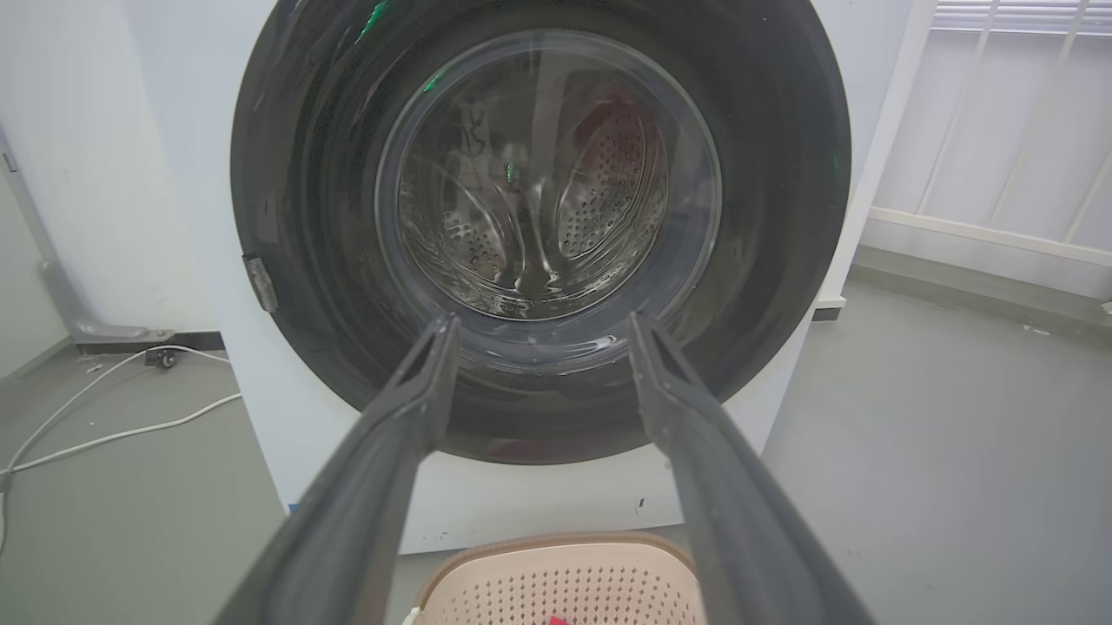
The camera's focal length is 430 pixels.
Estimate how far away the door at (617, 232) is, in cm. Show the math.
Actual span ≈ 49.0 cm
Opposite edges: (239, 232), (838, 232)
Apparent span = 838 - 239 = 599 px
Distance = focal length × actual span / apparent span = 430 × 49.0 / 599 = 35.2 cm
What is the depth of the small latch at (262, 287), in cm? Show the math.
Actual span ≈ 4.7 cm
Opposite edges: (253, 258), (271, 313)
Apparent span = √((271 - 253)² + (313 - 258)²) = 58 px
Distance = focal length × actual span / apparent span = 430 × 4.7 / 58 = 34.8 cm
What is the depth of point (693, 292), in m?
0.413
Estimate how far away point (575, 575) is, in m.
0.492
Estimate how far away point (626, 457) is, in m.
0.536
